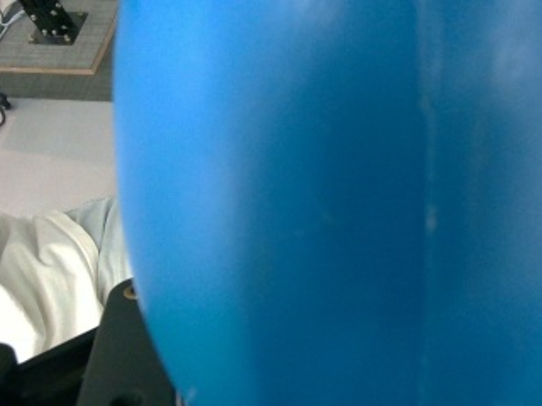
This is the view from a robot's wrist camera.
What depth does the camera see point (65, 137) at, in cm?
Approximately 125.1 centimeters.
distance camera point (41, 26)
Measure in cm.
I'd say 139.9 centimeters.
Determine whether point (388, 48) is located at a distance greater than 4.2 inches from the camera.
No.
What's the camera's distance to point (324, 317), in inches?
Point (324, 317) sits about 2.0 inches away.
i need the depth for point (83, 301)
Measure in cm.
Its depth is about 39.5 centimeters.
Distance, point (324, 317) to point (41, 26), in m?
Close to 1.728 meters.
